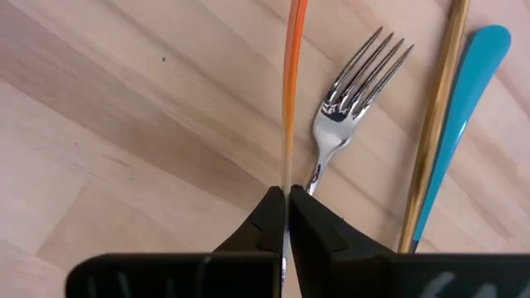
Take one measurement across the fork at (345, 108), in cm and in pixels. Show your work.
Physical span ≈ 2.2 cm
Endpoints: (325, 95), (360, 119)
Span in the image = √((360 − 325)² + (119 − 95)²) = 42 px
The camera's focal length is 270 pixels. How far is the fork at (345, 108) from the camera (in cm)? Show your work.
Depth = focal length × physical span / span in the image = 270 × 2.2 / 42 = 14.1 cm
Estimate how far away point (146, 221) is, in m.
0.13
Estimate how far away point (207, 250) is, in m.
0.14
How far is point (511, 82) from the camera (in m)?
0.14
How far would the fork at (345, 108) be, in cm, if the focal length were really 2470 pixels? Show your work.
Depth = focal length × physical span / span in the image = 2470 × 2.2 / 42 = 129.4 cm
